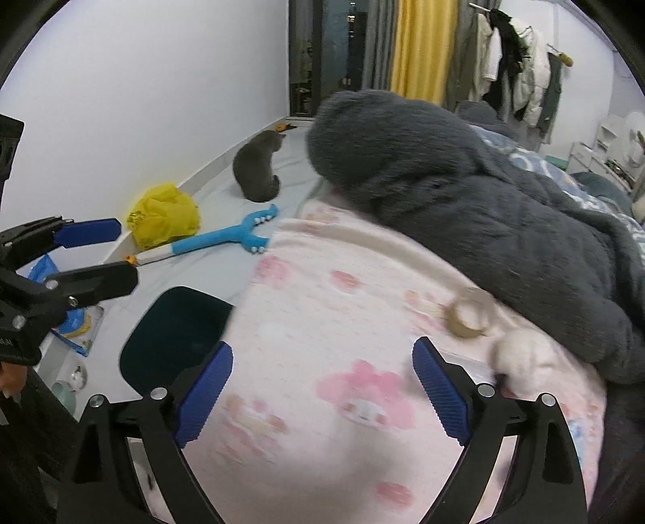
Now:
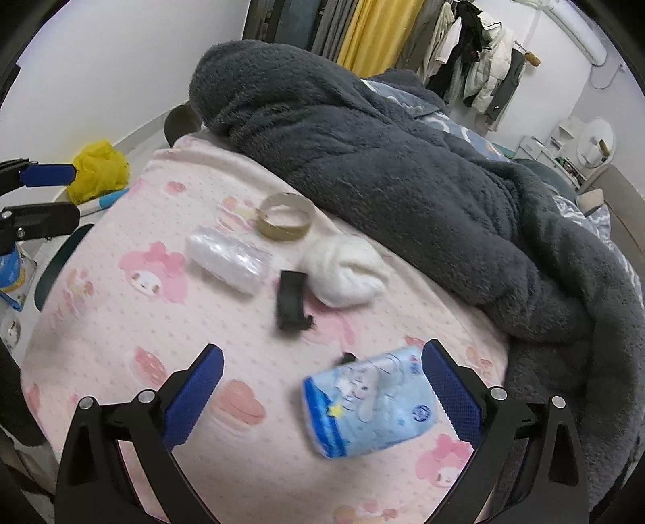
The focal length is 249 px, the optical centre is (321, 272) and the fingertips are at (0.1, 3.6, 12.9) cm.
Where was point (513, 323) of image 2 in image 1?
[614, 374]
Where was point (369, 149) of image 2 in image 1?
[520, 228]
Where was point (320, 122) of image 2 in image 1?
[478, 201]
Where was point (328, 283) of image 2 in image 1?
[527, 383]
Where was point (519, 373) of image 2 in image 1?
[613, 412]
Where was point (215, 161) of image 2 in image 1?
[376, 242]
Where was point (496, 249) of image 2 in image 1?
[610, 317]
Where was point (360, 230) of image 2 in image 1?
[520, 313]
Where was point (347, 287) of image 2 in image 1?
[538, 382]
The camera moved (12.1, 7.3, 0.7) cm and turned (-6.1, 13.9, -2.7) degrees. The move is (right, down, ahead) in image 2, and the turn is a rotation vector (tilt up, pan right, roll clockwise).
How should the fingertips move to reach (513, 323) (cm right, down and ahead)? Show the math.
In image 1: (614, 374)
Lens distortion: too large to triangulate
Depth ≈ 19.5 cm
Right of the camera ≈ 19.7 cm
Down from the camera ≈ 5.3 cm
From the fingertips = (right, down, depth) - fingertips = (19.7, 5.3, 19.5) - (0.1, 3.6, 12.9) = (19.6, 1.7, 6.6) cm
Between the fingers? no
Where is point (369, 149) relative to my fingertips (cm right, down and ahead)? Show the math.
In image 1: (520, 228)
Lens distortion: too large to triangulate
Depth ≈ 25.0 cm
Right of the camera ≈ 5.4 cm
Down from the camera ≈ -13.7 cm
From the fingertips = (right, down, depth) - fingertips = (5.4, -13.7, 25.0) - (0.1, 3.6, 12.9) = (5.3, -17.3, 12.1) cm
Between the fingers? no
